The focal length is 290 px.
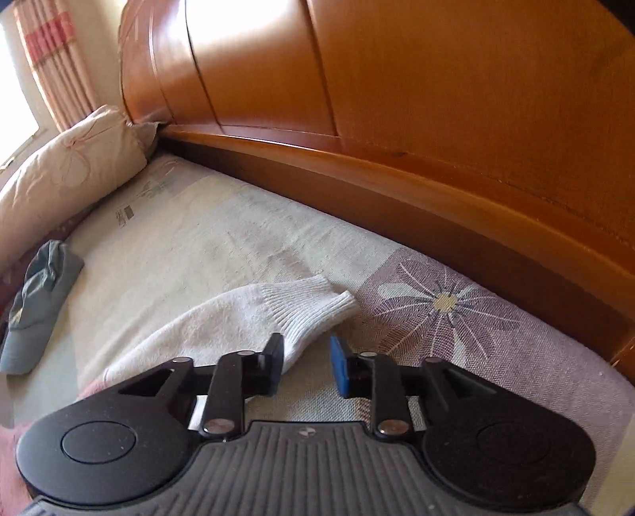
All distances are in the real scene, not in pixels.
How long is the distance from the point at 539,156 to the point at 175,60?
54.0cm

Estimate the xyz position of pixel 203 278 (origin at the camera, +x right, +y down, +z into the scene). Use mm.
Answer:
(-98, 5, 272)

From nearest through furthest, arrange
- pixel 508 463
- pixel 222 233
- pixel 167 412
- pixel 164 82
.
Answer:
pixel 508 463 < pixel 167 412 < pixel 222 233 < pixel 164 82

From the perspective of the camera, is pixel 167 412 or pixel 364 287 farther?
pixel 364 287

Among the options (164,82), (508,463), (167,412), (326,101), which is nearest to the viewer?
(508,463)

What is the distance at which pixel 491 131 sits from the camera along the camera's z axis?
124 millimetres

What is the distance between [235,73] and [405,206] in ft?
0.82

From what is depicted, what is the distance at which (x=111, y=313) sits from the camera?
0.29 metres

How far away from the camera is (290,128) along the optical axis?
0.27 m

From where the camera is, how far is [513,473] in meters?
0.04

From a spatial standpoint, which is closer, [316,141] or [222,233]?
[316,141]

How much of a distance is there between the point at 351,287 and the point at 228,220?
0.18m

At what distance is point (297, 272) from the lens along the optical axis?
0.24 metres

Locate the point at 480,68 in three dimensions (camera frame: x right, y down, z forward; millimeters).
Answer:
(89, -106, 106)

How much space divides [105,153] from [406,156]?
0.63 meters

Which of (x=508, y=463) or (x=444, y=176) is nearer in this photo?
(x=508, y=463)

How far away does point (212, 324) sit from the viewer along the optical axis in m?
0.21

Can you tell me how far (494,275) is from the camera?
0.17 metres

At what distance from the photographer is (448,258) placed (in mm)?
201

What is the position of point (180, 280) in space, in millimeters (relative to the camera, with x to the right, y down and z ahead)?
(-128, 7, 282)

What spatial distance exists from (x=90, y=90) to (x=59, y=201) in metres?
1.75

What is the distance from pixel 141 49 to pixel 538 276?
90.2 centimetres

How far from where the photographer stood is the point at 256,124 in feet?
1.04
